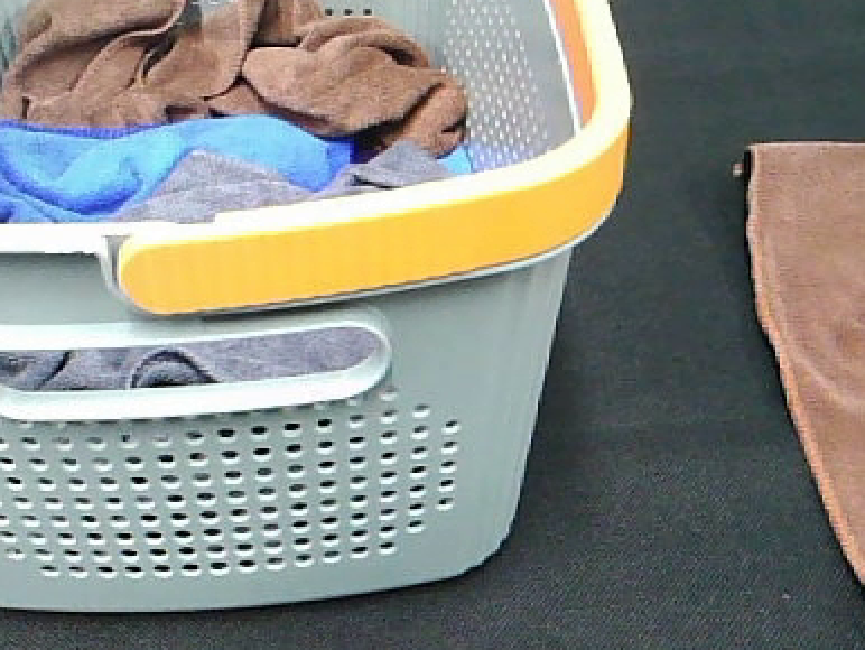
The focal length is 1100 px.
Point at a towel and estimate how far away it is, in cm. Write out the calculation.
Pixel: (106, 59)
Opposite edges: (18, 42), (457, 87)
Size in pixels = sqrt((457 - 18)**2 + (87 - 42)**2) = 441 px
True size ~ 22.3 cm
Depth = focal length * true size / size in pixels = 1100 * 22.3 / 441 = 55.6 cm
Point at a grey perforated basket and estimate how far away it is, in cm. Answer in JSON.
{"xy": [370, 476], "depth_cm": 36.9}
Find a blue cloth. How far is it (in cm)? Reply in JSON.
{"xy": [16, 171], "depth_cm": 48.8}
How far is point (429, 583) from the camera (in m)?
0.436
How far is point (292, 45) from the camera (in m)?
0.572
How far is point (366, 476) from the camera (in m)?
0.369
